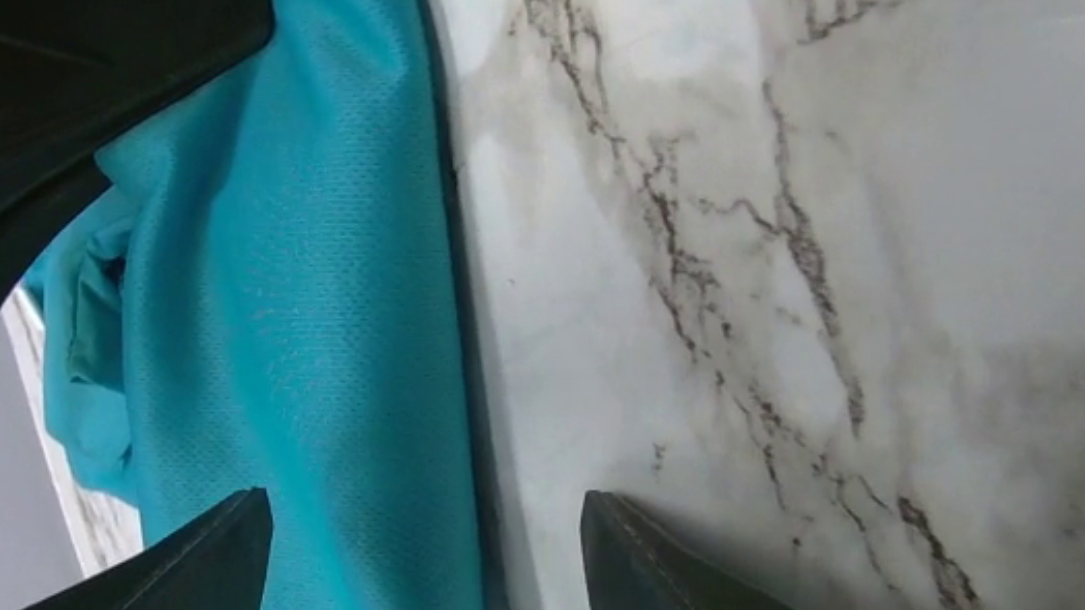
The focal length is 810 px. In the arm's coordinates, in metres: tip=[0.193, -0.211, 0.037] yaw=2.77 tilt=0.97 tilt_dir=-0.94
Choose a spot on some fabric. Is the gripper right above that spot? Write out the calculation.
Fabric: pixel (253, 305)
Where the gripper would land: (534, 465)
Offset right in the picture ≈ -0.054 m
Offset up in the picture ≈ 0.027 m
Picture right, in the arm's axes = (cos(yaw), sin(yaw)) = (cos(2.77), sin(2.77)) = (-0.932, 0.363)
Picture up, in the arm's axes = (-sin(yaw), cos(yaw)) = (-0.363, -0.932)
Move = offset right × picture right + offset up × picture up = -0.054 × (-0.932, 0.363) + 0.027 × (-0.363, -0.932) = (0.041, -0.045) m
Goal = tip + move = (0.193, -0.211) + (0.041, -0.045) = (0.234, -0.256) m
Distance to move = √(0.041² + (-0.045)²) = 0.061 m
Lined up (within 0.02 m)? 0.061 ≥ 0.02, so no
